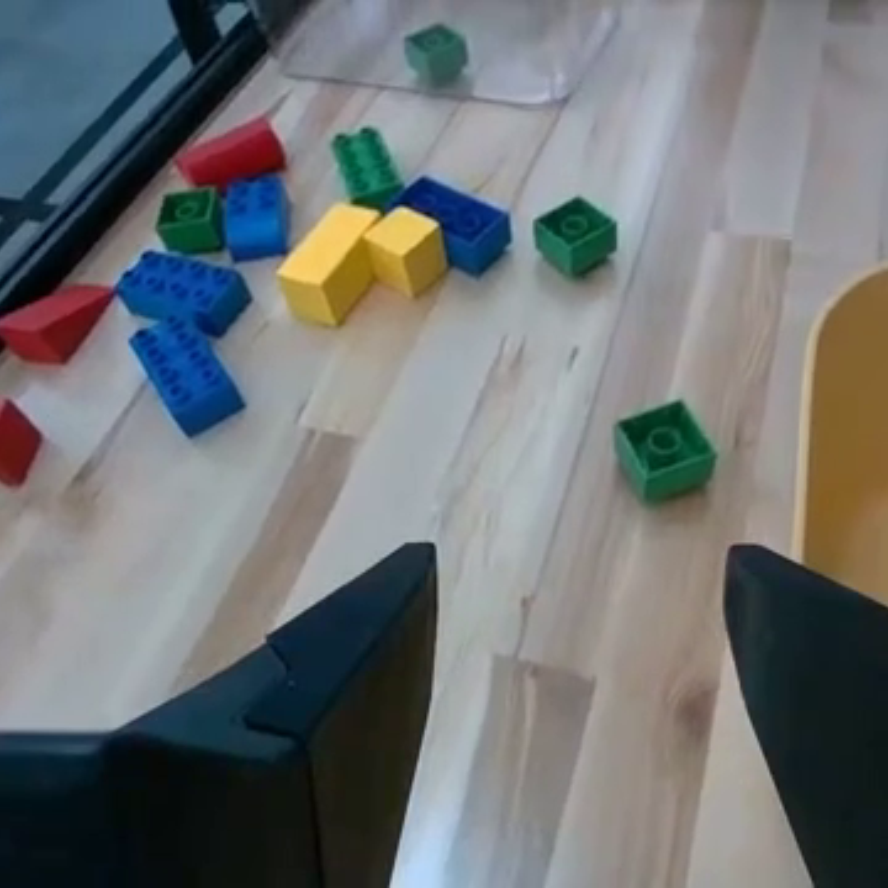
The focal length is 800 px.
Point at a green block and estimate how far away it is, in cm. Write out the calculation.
Pixel: (659, 440)
Edge pixels: (648, 409), (681, 492)
Apparent span = √((681 − 648)² + (492 − 409)²) = 89 px
Actual span ≈ 3.7 cm
Depth = focal length × actual span / apparent span = 800 × 3.7 / 89 = 33.3 cm
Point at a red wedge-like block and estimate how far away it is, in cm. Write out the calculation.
Pixel: (45, 329)
Edge pixels: (11, 350), (107, 305)
Apparent span = √((107 − 11)² + (350 − 305)²) = 106 px
Actual span ≈ 5.3 cm
Depth = focal length × actual span / apparent span = 800 × 5.3 / 106 = 40.0 cm
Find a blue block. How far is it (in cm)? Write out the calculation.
Pixel: (193, 383)
Edge pixels: (155, 391), (215, 355)
Apparent span = √((215 − 155)² + (391 − 355)²) = 70 px
Actual span ≈ 3.2 cm
Depth = focal length × actual span / apparent span = 800 × 3.2 / 70 = 36.6 cm
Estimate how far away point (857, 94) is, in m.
0.494
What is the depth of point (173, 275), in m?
0.428
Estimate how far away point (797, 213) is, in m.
0.435
